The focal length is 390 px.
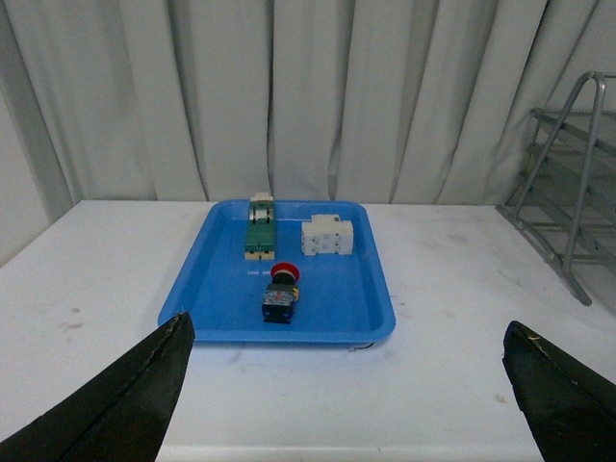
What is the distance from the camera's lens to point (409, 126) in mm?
658

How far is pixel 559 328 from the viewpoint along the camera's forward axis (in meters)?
0.476

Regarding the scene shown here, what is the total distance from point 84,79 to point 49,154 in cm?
16.1

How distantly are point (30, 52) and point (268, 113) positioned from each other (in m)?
0.373

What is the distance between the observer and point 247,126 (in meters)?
0.652

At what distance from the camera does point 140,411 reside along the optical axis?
0.076 m

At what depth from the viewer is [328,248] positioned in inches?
23.64

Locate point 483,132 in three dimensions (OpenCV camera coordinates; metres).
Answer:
(0.301, -0.178, 0.652)

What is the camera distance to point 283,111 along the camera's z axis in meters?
0.637

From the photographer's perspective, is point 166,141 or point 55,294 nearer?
point 55,294

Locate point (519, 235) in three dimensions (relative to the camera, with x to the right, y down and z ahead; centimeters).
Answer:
(37.1, -0.3, 66.9)

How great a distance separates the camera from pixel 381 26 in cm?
55.9

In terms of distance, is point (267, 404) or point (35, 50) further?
point (35, 50)

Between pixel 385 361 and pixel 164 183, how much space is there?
1.710 ft

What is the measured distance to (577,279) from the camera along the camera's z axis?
558mm

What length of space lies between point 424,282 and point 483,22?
0.400 metres

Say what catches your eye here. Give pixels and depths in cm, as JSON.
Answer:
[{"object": "button", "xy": [280, 295], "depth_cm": 46.6}]

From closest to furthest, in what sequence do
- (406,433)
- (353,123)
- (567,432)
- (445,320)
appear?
(567,432) → (406,433) → (445,320) → (353,123)
